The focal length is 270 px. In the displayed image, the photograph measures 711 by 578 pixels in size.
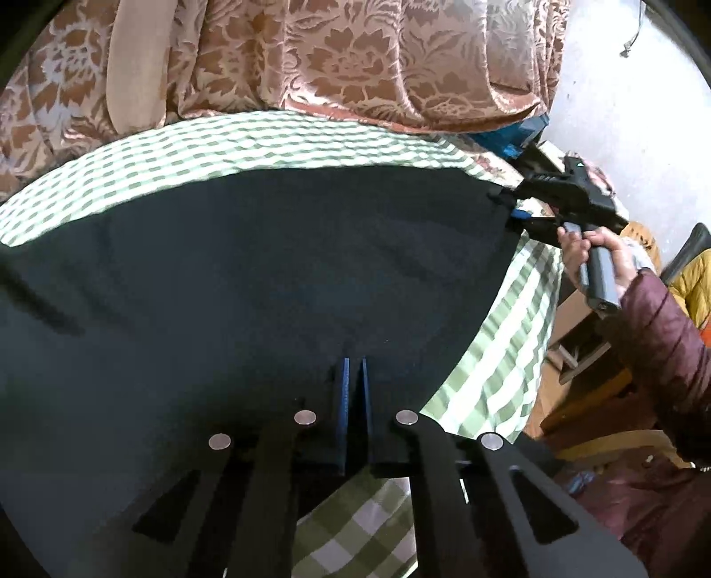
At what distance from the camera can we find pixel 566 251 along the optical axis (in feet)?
0.847

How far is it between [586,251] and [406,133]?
1.525 ft

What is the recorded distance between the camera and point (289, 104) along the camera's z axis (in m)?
0.423

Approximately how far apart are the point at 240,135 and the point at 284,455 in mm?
405

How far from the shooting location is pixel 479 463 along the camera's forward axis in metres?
0.060

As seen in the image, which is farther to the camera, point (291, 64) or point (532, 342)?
point (291, 64)

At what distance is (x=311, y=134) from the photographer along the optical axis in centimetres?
39.2

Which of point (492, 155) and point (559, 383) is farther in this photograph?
point (559, 383)

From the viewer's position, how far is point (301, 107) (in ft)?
1.430

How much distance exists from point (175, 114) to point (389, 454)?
0.534m

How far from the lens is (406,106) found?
48.5 cm

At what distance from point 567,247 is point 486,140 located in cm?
57.0

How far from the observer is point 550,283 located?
30.4 centimetres

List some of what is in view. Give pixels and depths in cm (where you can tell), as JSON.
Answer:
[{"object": "green checked sheet", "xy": [222, 142], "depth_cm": 29.7}, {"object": "brown floral quilt", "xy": [338, 58]}]

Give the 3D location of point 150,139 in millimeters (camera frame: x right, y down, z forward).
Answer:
(-295, -225, 261)

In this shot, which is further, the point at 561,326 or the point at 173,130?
the point at 561,326

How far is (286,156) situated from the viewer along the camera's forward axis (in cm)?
31.8

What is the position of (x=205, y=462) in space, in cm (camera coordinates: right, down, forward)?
(-4.0, 4.3, 5.4)
